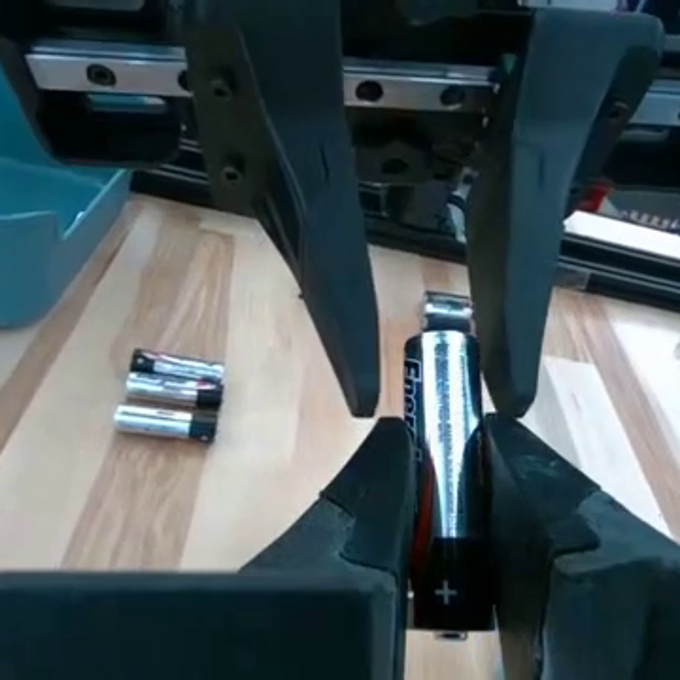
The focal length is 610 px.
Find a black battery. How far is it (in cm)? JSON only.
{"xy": [448, 563], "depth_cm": 9.3}
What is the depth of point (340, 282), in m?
0.111
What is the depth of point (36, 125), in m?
0.144
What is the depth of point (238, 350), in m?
0.373
